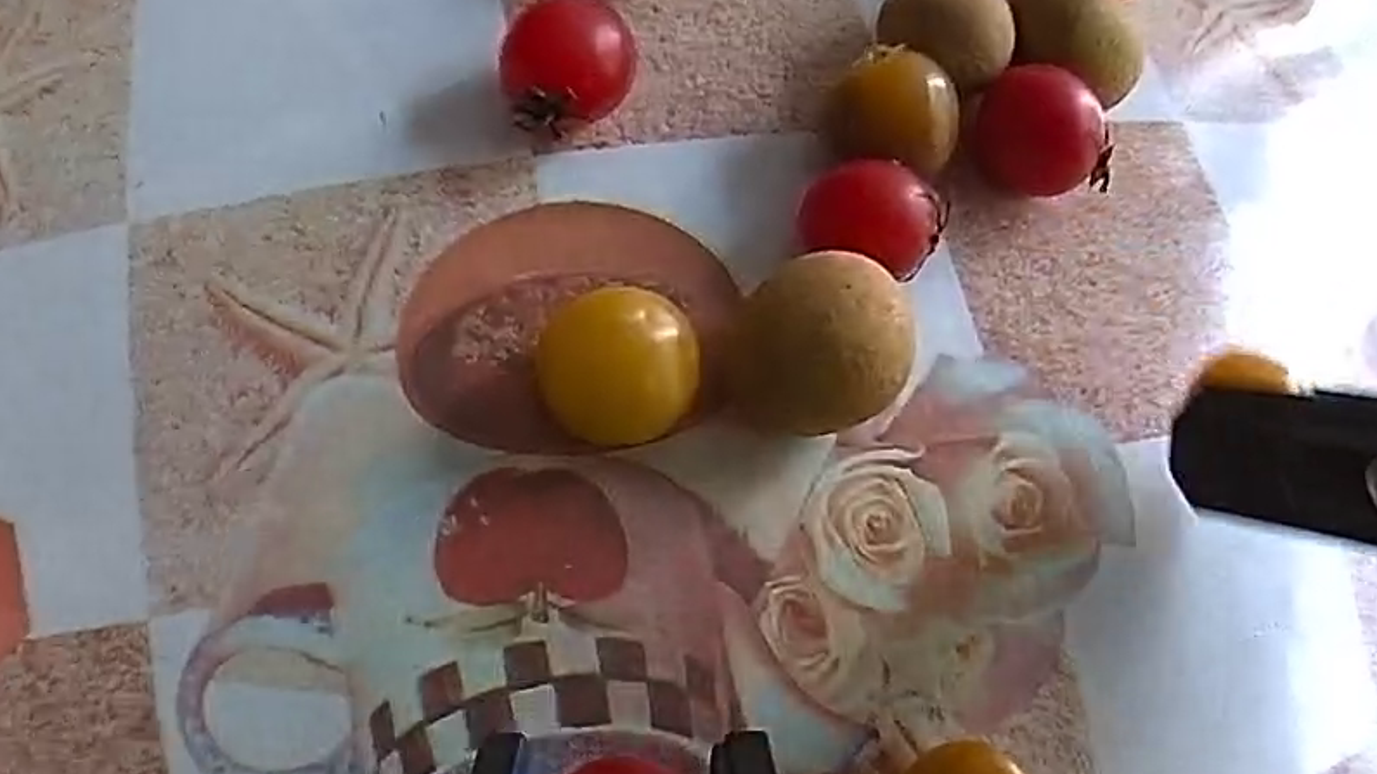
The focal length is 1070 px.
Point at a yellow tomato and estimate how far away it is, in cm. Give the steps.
Location: (620, 366)
Endpoints: (534, 367), (698, 367)
Size in pixels = 698 - 534 = 164 px
Real size ≈ 2.2 cm
Distance = focal length · real size / size in pixels = 1070 · 2.2 / 164 = 14.4 cm
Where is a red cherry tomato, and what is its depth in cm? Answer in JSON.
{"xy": [574, 45], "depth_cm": 15.2}
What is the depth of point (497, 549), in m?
0.147
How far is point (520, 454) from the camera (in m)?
0.152
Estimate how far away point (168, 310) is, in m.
0.151
